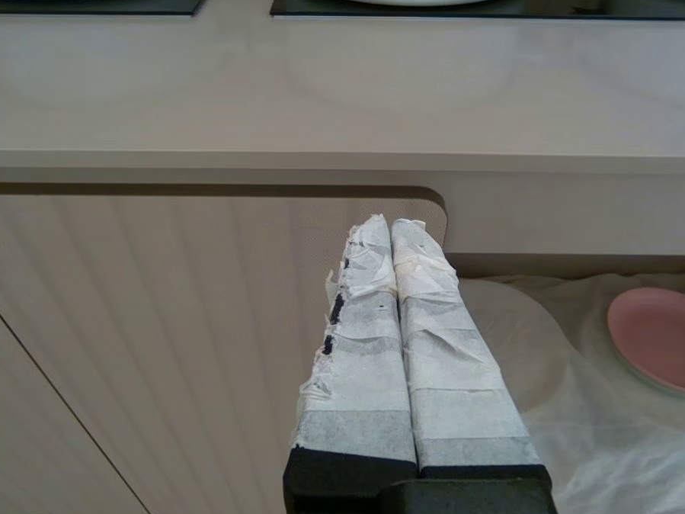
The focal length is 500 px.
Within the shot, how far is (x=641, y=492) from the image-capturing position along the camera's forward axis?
26.01 inches

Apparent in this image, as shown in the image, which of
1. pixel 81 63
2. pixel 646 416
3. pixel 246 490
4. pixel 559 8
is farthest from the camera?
pixel 246 490

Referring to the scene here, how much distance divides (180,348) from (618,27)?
1.892ft

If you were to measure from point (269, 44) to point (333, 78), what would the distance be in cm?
10.1

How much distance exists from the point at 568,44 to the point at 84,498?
3.050ft

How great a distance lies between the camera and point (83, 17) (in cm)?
55.5

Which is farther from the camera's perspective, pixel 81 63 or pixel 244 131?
pixel 81 63

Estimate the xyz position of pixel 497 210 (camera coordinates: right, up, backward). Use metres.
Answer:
(0.125, 0.038, -0.401)

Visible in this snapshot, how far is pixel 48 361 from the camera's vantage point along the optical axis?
0.533m

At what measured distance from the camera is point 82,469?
0.721m

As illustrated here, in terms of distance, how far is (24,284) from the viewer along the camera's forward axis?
454mm

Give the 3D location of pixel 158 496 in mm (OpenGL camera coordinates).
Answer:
(-290, -377, -781)

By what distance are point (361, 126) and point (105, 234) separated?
0.739ft

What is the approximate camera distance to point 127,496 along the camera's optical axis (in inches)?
30.92

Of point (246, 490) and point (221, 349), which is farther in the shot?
point (246, 490)

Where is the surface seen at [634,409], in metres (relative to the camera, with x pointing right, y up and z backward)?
(0.405, -0.211, -0.678)

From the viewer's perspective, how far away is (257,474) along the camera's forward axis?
0.714 m

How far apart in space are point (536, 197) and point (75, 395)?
53.9cm

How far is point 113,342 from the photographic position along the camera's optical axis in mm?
506

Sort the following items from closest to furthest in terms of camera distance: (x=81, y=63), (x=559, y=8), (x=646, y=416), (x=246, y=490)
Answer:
(x=81, y=63)
(x=559, y=8)
(x=646, y=416)
(x=246, y=490)

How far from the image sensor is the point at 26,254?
0.428 meters

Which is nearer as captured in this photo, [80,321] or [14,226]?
[14,226]

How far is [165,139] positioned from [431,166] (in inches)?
7.77
